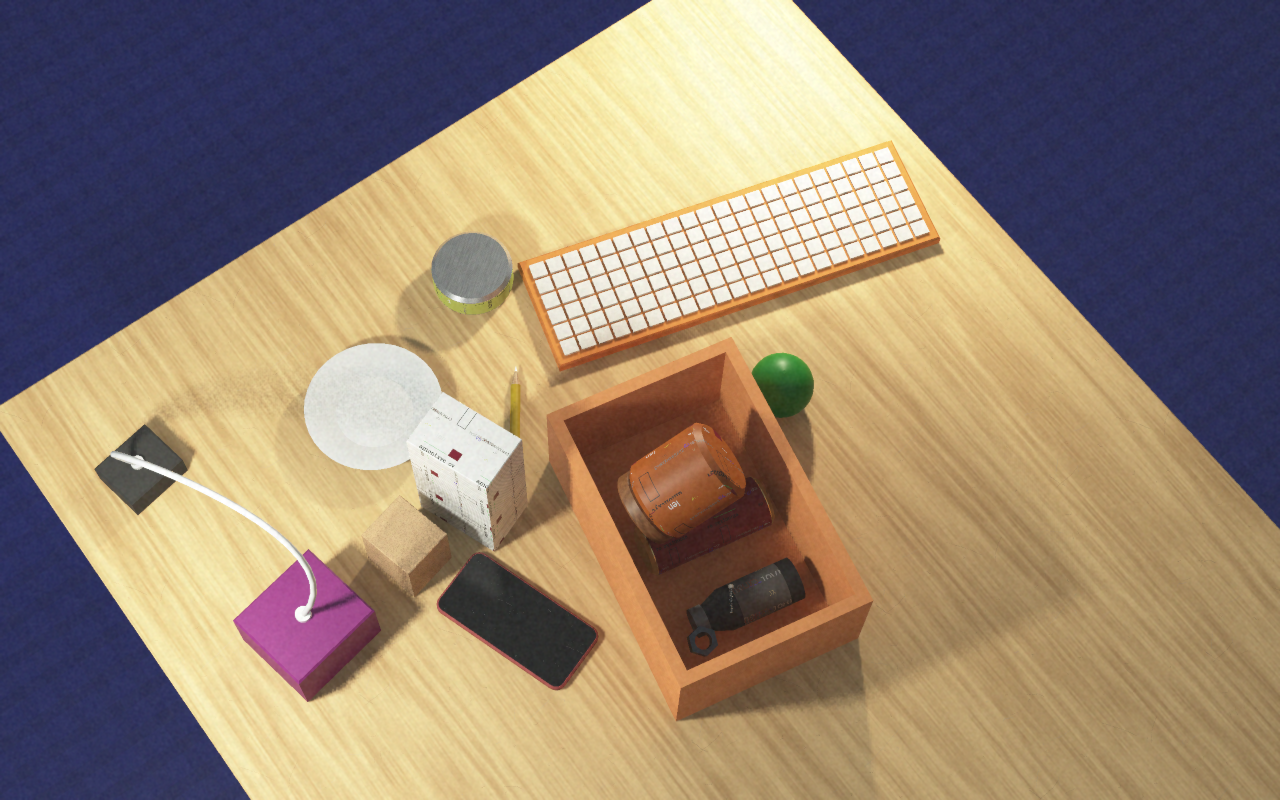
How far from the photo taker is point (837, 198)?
2.19 metres

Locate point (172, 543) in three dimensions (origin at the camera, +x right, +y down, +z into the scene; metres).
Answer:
(-0.468, 0.144, 2.034)

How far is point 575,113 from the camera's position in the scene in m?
2.24

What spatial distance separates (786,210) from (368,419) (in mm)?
499

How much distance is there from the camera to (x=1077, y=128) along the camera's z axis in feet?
10.68

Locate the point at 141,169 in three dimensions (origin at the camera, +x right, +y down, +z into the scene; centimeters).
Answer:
(-78.3, -36.2, 319.1)

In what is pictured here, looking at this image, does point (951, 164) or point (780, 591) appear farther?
point (951, 164)

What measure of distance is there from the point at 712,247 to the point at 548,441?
0.30 metres

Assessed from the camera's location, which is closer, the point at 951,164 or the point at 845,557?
the point at 845,557

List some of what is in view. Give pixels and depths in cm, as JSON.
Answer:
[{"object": "can", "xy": [472, 273], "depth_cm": 212.2}, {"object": "box", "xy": [407, 545], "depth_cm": 196.3}]

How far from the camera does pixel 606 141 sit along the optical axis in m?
2.23

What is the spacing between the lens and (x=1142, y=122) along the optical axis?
128.41 inches

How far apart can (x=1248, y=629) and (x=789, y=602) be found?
1.510 feet

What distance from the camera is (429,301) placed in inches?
84.55

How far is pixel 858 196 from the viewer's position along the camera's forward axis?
219.0 cm

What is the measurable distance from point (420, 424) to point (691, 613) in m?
0.32

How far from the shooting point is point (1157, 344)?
3104 mm

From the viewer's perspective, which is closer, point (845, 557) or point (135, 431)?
point (845, 557)
